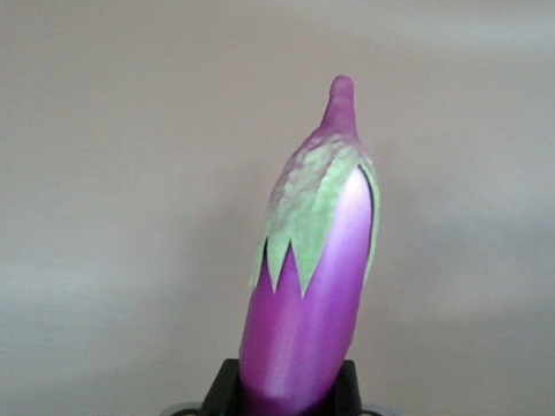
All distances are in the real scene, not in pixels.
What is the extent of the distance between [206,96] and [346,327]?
0.18 meters

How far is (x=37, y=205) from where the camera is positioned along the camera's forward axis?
0.856ft

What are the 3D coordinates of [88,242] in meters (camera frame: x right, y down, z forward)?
(-0.104, 0.019, 0.257)

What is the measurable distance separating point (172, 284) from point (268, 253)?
0.14 m

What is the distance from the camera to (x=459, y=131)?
10.25 inches

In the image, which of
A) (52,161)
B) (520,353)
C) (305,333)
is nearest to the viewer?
(305,333)

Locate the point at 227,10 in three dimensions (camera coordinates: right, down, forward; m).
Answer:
(-0.029, -0.116, 0.274)

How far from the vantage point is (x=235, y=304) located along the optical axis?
25.0 centimetres

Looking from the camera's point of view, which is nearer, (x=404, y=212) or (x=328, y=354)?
(x=328, y=354)

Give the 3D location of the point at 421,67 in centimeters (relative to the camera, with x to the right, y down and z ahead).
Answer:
(8.6, -8.4, 26.6)

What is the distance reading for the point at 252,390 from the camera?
0.421 feet

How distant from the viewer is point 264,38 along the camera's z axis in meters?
0.27

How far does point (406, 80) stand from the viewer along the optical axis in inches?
10.45

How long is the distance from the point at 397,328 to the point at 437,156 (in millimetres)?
103

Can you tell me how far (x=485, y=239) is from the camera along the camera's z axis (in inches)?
9.89

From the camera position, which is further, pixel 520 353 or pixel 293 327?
pixel 520 353

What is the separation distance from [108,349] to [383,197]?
0.18 m

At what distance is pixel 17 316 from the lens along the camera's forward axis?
253 mm

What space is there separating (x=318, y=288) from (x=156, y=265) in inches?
6.03

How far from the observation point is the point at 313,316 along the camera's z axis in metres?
0.12

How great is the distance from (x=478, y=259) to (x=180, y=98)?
0.642ft

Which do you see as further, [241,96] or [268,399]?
[241,96]

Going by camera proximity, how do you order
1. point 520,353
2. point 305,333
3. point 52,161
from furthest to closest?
point 52,161 → point 520,353 → point 305,333
